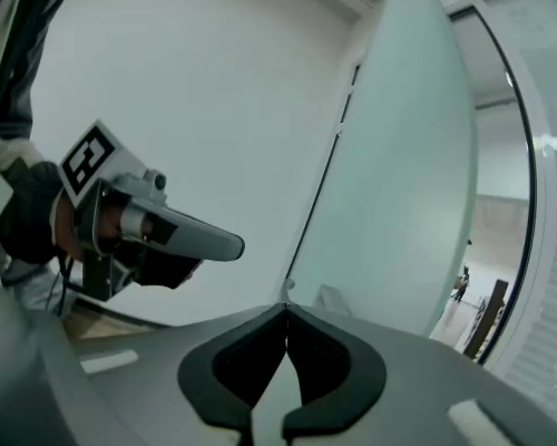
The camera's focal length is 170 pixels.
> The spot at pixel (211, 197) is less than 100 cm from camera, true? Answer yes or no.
Yes.
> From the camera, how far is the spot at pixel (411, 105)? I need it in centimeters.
47.2 cm.
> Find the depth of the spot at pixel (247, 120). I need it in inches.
33.7 in.
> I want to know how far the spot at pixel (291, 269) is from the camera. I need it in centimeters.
92.0 cm.
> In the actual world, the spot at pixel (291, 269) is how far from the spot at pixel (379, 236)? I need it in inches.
21.0 in.
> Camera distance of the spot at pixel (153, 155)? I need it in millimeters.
739 mm.
